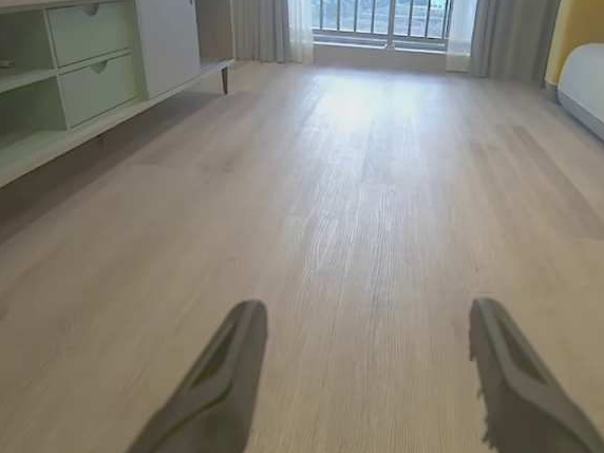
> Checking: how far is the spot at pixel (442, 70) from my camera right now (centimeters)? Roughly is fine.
356 centimeters
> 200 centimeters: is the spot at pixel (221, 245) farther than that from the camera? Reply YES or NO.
NO
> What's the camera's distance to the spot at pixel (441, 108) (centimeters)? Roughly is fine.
258 centimeters
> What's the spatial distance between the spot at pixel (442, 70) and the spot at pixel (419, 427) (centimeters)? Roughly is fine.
324 centimeters
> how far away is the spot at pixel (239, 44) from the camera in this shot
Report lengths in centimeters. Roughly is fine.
354 centimeters
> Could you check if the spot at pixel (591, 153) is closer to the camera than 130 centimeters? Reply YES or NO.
NO
